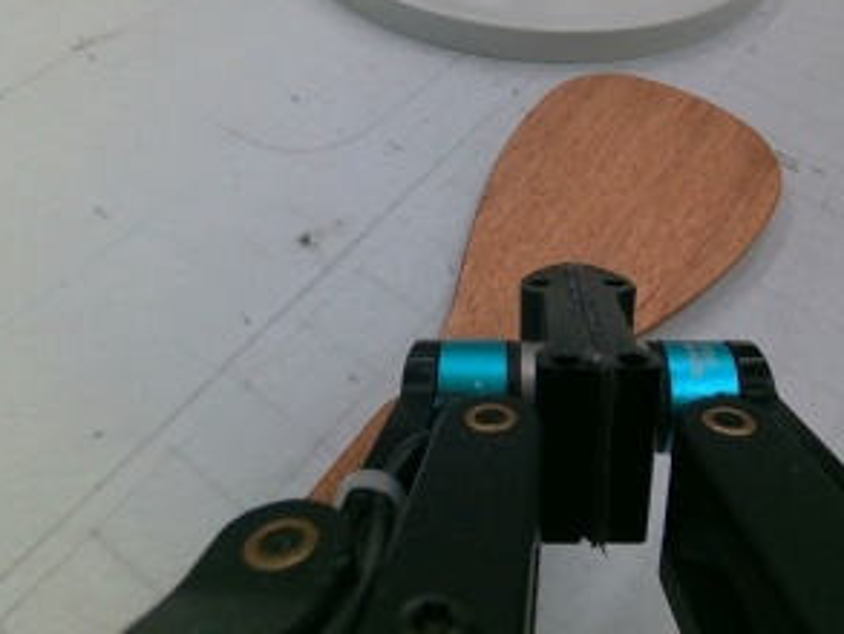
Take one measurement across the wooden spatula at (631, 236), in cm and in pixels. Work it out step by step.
True size ≈ 6.8 cm
Endpoints: (488, 188), (726, 268)
Apparent size = √((726 - 488)² + (268 - 188)²) = 251 px
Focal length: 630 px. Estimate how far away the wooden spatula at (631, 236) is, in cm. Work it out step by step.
Depth = focal length · true size / apparent size = 630 · 6.8 / 251 = 17.1 cm
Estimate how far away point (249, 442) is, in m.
0.136
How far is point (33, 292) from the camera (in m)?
0.153
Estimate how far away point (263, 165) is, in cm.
18.2
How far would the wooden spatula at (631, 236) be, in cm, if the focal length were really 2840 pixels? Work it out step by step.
Depth = focal length · true size / apparent size = 2840 · 6.8 / 251 = 76.9 cm
